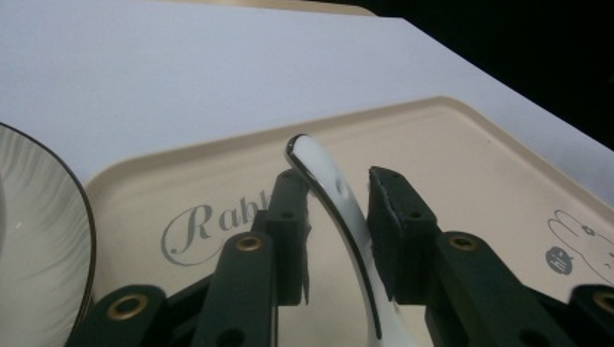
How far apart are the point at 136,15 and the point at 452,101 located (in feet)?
1.11

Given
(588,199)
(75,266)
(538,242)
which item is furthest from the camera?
(588,199)

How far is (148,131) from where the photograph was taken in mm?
199

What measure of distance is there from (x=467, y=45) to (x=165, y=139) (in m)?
1.09

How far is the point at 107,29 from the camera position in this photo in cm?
26.6

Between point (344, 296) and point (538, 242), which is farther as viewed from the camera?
point (538, 242)

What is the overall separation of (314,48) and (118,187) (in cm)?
27.8

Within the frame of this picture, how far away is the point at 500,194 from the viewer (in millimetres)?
271

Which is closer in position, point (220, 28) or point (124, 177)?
point (124, 177)

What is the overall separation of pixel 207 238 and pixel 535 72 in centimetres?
108.4

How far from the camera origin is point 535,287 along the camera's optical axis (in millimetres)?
205

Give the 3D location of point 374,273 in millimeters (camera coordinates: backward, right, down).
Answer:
(-91, 19, 29)

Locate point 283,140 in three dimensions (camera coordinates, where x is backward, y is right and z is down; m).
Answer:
(-0.227, -0.017, -0.023)

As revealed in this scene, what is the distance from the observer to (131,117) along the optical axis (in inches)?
8.05

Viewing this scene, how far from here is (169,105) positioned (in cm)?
22.3

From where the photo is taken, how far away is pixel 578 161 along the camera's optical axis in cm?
37.7

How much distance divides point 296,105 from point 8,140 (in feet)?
0.61

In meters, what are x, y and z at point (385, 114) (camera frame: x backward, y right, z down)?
(-0.296, 0.074, -0.055)

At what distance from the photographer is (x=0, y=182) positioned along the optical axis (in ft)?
0.43

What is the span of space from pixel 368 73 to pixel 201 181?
258mm

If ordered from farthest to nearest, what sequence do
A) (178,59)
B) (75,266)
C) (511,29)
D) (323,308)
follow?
(511,29), (178,59), (323,308), (75,266)

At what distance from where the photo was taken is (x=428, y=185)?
24.7cm
